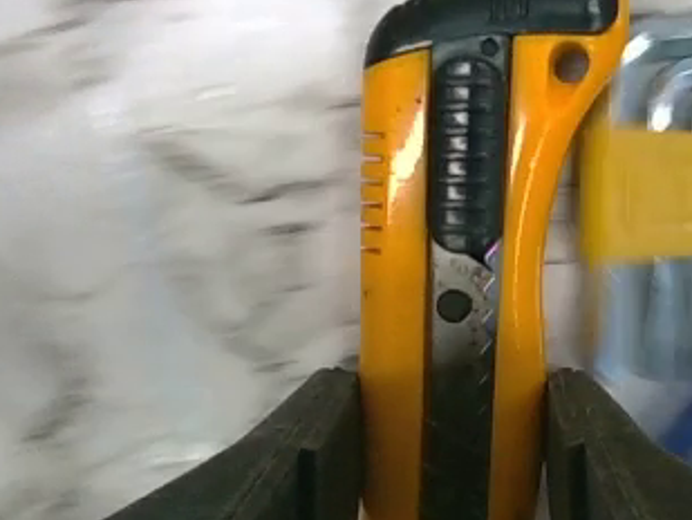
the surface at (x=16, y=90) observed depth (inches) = 6.2
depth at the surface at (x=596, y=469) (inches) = 3.7
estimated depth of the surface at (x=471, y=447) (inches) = 5.2
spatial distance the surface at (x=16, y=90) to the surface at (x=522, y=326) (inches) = 3.7
